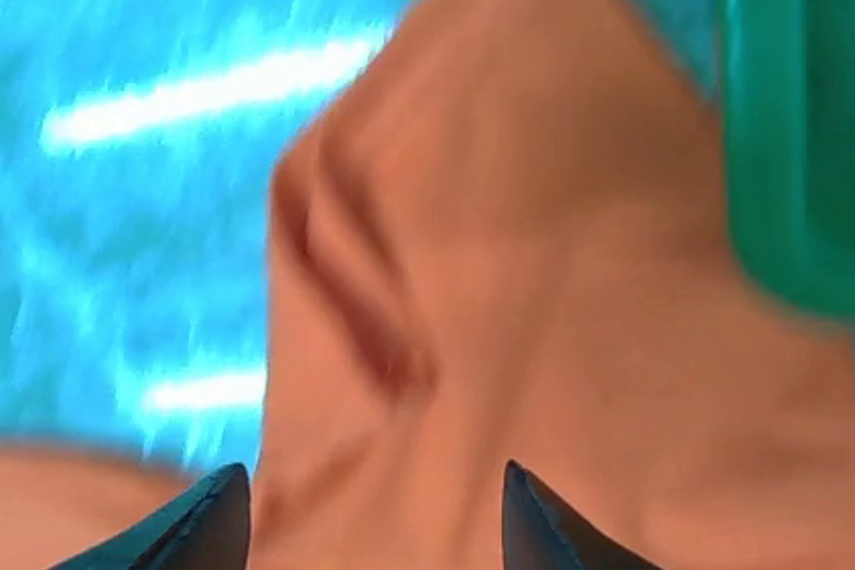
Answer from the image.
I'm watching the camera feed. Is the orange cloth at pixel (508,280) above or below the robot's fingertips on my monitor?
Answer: above
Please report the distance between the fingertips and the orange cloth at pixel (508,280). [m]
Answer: 0.079
